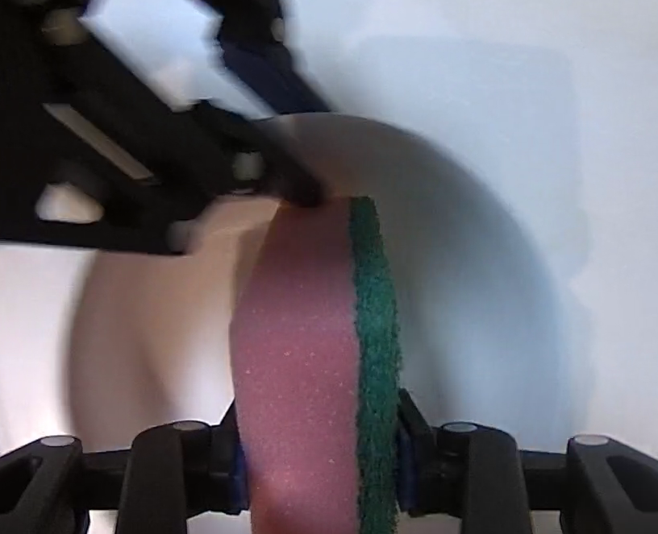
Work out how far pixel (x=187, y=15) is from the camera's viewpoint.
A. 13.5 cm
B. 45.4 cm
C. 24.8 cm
C
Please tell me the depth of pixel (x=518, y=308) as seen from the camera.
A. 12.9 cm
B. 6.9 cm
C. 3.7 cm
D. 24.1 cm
D
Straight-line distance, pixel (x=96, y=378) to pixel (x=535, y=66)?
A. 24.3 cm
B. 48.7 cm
A
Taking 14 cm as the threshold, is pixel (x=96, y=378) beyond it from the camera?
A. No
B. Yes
B
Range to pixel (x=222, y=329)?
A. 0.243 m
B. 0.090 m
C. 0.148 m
A
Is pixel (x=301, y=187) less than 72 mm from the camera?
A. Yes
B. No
B
